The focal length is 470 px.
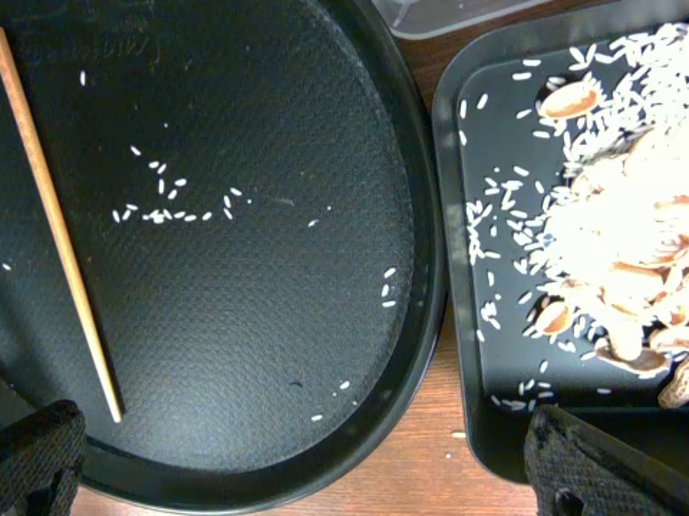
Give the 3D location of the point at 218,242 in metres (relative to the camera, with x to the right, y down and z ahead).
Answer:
(-0.067, -0.008, 0.243)

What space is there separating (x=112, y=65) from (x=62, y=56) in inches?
1.17

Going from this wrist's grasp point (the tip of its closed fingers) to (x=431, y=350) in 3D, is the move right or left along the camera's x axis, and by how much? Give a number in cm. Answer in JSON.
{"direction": "right", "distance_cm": 4.9}

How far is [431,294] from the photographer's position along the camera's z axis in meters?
0.22

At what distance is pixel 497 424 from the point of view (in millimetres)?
238

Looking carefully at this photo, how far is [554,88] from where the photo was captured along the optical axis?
0.19 m

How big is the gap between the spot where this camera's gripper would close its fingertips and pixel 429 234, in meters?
0.14

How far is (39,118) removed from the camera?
0.784 feet

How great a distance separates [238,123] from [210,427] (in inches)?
7.43

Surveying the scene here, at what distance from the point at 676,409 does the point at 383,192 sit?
6.64 inches

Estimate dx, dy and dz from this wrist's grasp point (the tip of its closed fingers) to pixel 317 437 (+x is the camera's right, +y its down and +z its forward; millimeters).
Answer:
(-7, 71, 178)

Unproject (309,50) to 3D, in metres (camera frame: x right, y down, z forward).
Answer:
(-0.016, -0.091, 0.203)

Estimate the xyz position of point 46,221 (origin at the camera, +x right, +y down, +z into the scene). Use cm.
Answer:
(-17.7, -2.2, 26.0)

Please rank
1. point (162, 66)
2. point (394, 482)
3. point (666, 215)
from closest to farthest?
point (666, 215)
point (162, 66)
point (394, 482)

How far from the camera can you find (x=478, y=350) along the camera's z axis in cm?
23.7

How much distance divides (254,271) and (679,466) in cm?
20.9

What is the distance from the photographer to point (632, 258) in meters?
0.20

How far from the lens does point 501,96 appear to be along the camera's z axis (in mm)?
198

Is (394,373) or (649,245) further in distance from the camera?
(394,373)

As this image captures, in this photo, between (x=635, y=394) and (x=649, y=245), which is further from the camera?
(x=635, y=394)

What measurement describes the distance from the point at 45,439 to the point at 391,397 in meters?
0.18

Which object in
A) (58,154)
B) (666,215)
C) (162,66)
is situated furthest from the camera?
(58,154)

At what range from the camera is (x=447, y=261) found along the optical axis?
0.21 meters

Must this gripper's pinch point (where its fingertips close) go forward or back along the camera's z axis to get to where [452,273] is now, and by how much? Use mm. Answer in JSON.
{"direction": "forward", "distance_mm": 116}

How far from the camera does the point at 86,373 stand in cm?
29.5

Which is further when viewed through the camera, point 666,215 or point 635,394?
point 635,394

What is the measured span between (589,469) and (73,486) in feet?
0.31
